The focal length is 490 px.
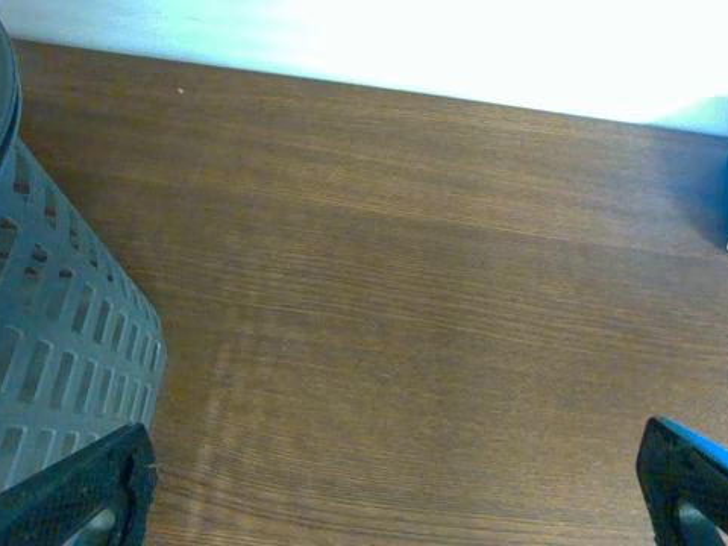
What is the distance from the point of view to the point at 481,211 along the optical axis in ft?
1.523

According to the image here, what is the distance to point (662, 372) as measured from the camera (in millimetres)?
402

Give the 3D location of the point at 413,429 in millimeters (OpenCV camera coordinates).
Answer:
(40, 126, 394)

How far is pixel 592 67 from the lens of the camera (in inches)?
17.73

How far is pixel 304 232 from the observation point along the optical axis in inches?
18.20

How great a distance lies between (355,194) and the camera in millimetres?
476

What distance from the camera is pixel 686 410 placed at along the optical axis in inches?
15.34

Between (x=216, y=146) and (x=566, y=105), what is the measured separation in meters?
0.362

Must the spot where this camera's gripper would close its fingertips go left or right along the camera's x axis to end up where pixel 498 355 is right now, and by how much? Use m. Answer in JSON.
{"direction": "right", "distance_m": 0.109}

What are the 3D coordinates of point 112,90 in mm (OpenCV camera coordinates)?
(-261, -191, 531)

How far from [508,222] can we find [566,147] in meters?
0.109

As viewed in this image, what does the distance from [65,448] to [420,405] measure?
244mm

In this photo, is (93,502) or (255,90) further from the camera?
(255,90)

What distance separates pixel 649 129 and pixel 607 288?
0.635 feet

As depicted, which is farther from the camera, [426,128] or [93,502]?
[426,128]

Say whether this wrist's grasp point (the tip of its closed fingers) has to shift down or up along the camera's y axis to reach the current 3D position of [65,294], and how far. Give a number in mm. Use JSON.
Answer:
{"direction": "up", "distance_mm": 23}

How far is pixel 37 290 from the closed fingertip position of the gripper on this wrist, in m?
0.201

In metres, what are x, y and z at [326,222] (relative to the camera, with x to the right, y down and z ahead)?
(-0.034, -0.047, 0.466)

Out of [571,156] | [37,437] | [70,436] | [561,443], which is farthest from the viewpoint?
[571,156]

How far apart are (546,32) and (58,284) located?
42.1 cm

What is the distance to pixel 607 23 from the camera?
0.405 metres

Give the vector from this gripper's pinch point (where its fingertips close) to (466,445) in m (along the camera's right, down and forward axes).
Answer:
(0.076, 0.104, 0.293)

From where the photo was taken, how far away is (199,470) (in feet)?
1.279

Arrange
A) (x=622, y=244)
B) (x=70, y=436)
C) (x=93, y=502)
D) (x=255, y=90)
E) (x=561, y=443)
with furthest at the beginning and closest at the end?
(x=255, y=90) → (x=622, y=244) → (x=561, y=443) → (x=70, y=436) → (x=93, y=502)

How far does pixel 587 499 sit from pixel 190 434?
1.039 feet

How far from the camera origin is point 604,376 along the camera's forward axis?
0.403 m

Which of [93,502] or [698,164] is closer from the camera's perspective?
[93,502]
